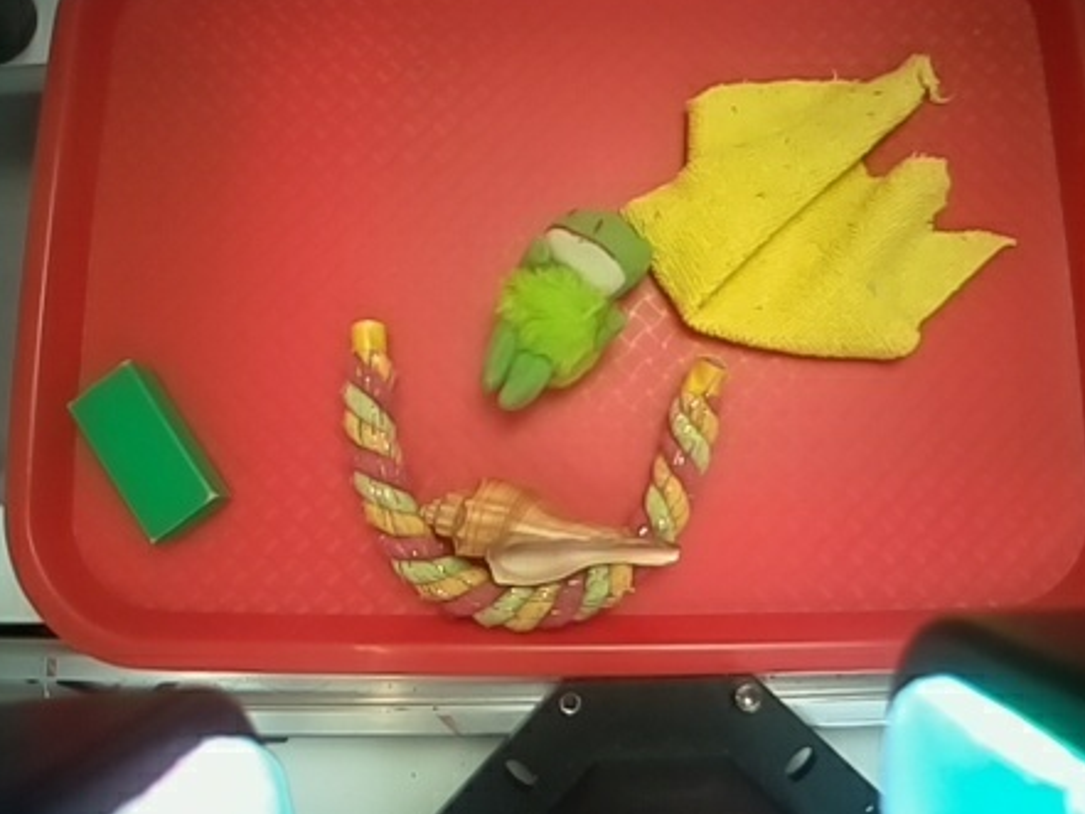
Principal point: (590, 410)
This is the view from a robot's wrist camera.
Give the 3D coordinates of the seashell relative to the camera origin, in metres, with the axis convention x right, y down, z forward.
(-0.015, 0.040, 0.265)
Find the fuzzy light-green knot in the camera frame (x right, y down, z forward) and report its coordinates in metres.
(-0.010, -0.031, 0.263)
